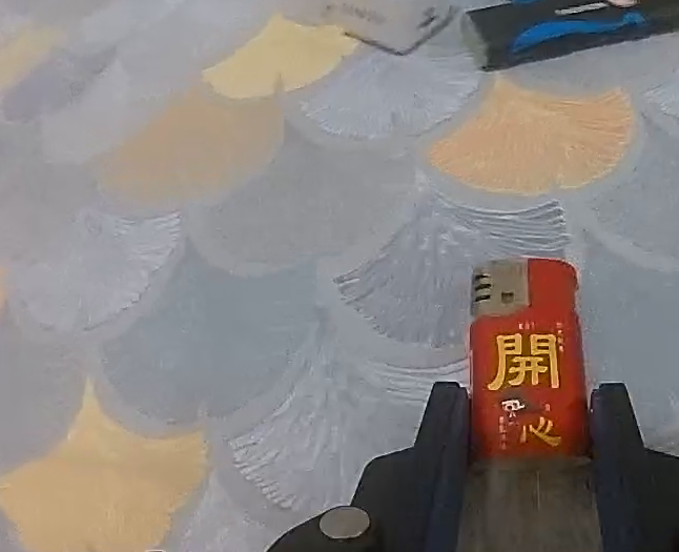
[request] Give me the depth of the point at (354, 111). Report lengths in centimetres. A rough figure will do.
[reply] 18
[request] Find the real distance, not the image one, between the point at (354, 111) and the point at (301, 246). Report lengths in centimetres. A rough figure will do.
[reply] 5
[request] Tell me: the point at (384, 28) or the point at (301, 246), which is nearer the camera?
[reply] point at (301, 246)
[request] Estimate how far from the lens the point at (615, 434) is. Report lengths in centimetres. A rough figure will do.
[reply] 9
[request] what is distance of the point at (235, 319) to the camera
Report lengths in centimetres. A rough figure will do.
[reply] 15
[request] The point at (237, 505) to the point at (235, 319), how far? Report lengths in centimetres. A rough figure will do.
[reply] 4
